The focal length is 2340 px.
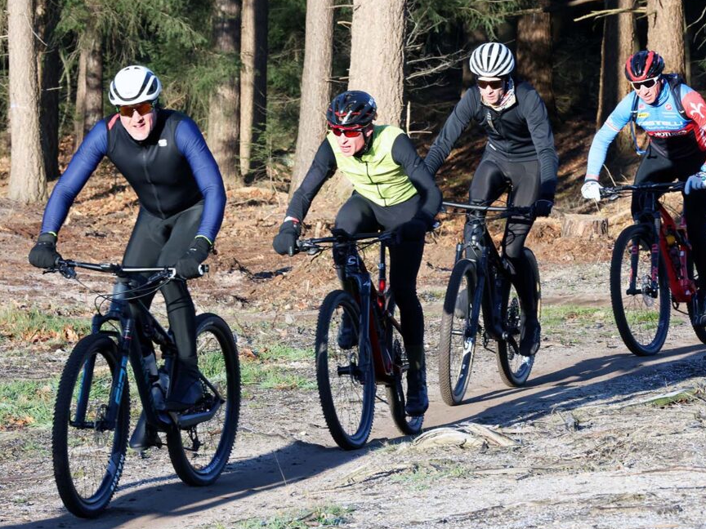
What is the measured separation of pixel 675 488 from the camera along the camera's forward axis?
34.3ft

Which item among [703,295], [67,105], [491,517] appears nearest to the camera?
[491,517]

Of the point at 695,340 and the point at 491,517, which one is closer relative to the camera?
the point at 491,517

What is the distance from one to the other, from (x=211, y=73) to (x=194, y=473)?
122 feet

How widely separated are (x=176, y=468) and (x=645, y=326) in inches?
321

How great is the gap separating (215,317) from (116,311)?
1.45m

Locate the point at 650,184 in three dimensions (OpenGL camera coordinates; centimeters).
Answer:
(244, 66, -1917)

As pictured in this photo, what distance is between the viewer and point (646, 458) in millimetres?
11883

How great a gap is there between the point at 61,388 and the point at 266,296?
1893 centimetres

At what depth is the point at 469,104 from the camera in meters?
17.3

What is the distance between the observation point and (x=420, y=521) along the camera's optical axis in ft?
33.8

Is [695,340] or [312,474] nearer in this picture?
[312,474]

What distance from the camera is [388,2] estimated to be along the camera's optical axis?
3245 cm

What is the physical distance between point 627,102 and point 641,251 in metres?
1.24

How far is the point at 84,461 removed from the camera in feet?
37.6

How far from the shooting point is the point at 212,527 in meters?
11.1

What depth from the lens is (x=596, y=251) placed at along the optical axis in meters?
35.7

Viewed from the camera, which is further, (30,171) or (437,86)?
(437,86)

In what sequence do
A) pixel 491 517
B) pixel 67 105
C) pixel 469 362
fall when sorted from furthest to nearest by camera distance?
pixel 67 105 > pixel 469 362 > pixel 491 517

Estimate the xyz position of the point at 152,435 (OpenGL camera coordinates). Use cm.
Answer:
(-104, -89, -1216)

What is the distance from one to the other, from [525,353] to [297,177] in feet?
77.9

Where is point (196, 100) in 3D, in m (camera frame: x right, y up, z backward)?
(-3.57, 3.75, -53.23)

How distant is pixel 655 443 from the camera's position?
12.5 m
